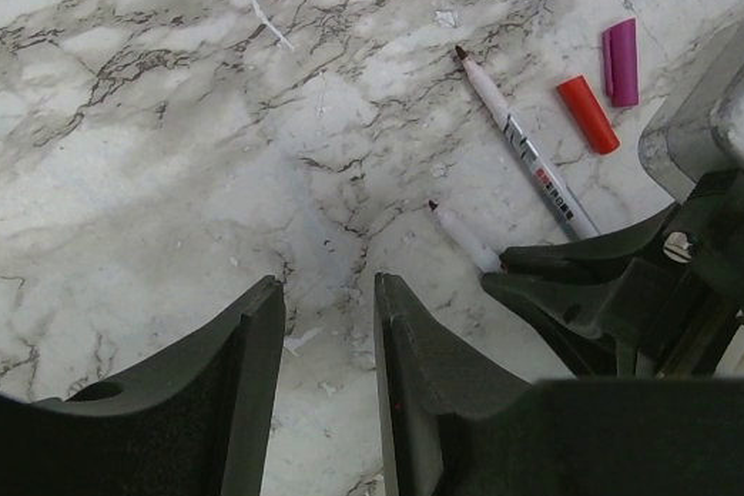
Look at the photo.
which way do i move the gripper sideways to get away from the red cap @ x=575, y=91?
Left
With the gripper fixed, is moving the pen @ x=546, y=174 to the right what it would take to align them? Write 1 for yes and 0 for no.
0
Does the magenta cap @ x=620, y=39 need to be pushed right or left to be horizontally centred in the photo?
Left
